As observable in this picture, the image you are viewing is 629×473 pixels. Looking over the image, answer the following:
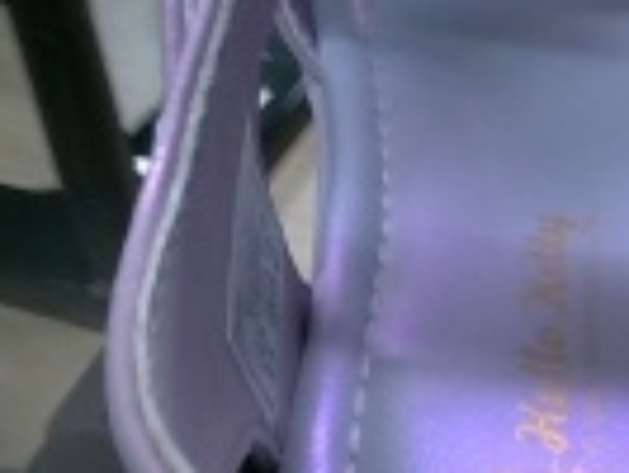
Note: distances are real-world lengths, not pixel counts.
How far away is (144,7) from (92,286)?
0.501 feet

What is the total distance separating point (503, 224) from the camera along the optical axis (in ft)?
0.328

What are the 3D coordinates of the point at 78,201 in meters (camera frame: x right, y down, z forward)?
(-0.051, -0.008, 0.234)

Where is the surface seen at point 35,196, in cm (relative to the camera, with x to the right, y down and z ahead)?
(-7.0, -1.0, 27.4)

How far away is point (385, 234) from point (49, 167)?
220mm

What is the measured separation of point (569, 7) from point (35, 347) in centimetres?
17.1

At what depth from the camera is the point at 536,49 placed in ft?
0.375

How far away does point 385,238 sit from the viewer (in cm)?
10.1

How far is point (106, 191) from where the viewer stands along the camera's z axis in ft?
0.765

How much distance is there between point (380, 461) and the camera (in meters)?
0.087

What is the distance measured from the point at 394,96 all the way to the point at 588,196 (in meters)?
0.025

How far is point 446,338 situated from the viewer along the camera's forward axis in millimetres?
93

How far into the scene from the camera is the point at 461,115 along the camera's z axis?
0.359ft

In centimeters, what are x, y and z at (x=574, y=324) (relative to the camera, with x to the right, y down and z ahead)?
(2.4, 0.8, 9.2)

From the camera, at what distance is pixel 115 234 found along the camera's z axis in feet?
0.788

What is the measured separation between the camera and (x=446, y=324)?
0.309 ft
